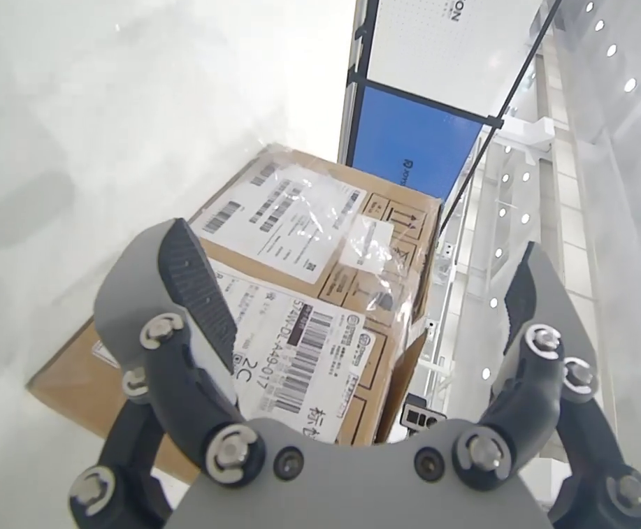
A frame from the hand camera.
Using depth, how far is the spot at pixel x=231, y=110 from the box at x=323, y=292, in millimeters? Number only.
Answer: 142
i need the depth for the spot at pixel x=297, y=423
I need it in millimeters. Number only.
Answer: 168
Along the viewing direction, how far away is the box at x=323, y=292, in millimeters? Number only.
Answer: 211
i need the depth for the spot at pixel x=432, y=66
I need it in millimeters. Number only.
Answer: 2029
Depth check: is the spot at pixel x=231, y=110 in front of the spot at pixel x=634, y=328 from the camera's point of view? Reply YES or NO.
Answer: YES.
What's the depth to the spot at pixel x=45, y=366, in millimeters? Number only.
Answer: 178
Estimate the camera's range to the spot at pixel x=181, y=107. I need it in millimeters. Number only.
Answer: 188
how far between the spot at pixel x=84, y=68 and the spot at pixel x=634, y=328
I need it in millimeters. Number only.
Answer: 5837
